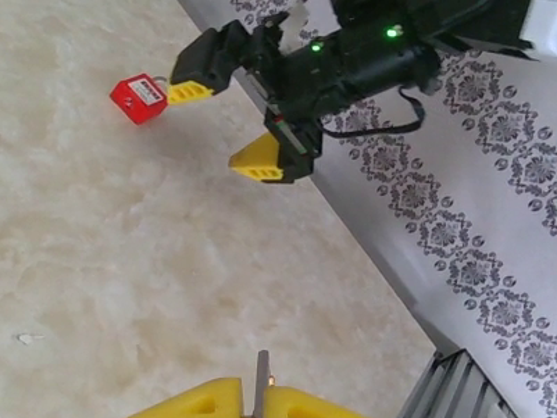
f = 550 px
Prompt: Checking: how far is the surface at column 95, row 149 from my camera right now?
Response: approx. 44.5 centimetres

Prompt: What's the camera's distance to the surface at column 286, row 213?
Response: approx. 59.9 centimetres

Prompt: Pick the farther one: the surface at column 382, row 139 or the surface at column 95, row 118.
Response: the surface at column 382, row 139

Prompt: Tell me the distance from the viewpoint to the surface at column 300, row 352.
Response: approx. 47.4 centimetres

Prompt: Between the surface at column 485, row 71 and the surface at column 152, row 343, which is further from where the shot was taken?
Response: the surface at column 485, row 71

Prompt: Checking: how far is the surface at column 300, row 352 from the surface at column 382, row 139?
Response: approx. 32.9 centimetres

